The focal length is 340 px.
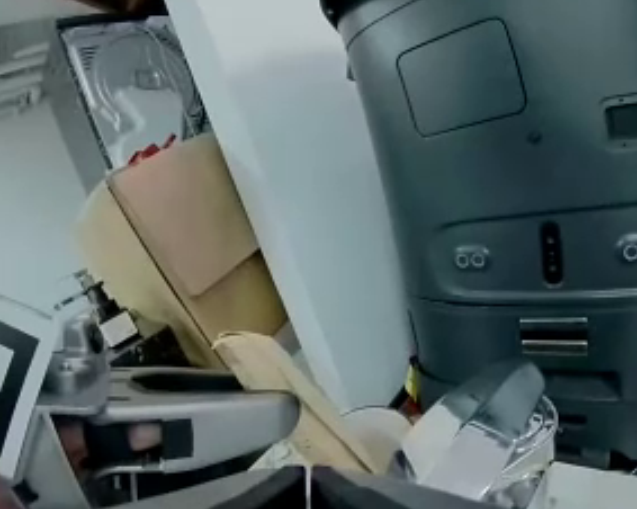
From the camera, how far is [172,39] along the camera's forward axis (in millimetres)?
1386

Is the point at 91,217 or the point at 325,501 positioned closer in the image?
the point at 325,501

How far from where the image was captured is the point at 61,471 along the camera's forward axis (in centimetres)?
10.0

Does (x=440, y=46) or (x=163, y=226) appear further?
(x=163, y=226)

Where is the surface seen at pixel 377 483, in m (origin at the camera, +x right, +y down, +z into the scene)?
(0.018, 0.067, 0.087)

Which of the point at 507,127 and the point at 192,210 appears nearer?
the point at 507,127

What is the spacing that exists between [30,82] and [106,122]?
1.89 m

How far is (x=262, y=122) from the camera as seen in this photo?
23.84 inches

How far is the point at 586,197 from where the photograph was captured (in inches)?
14.52

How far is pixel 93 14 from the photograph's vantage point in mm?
1137

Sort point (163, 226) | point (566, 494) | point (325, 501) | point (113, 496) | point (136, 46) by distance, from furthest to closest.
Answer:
point (136, 46), point (163, 226), point (566, 494), point (113, 496), point (325, 501)

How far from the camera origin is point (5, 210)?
87.40 inches

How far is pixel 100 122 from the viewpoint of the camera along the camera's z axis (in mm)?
1171

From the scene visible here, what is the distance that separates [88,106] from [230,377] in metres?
1.42

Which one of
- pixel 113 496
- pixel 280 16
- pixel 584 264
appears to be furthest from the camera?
pixel 280 16

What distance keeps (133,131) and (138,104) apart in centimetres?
12.3

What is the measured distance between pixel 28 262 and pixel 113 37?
7.033 ft

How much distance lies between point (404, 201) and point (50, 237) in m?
3.06

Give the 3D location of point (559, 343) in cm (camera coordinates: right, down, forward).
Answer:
(36.8, 12.7, 44.7)

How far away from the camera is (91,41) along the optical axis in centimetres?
113.6

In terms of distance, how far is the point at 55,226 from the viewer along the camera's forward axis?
2.48 m

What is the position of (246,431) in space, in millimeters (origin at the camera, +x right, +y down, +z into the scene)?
(-37, 90, 158)

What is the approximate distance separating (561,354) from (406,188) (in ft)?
1.18
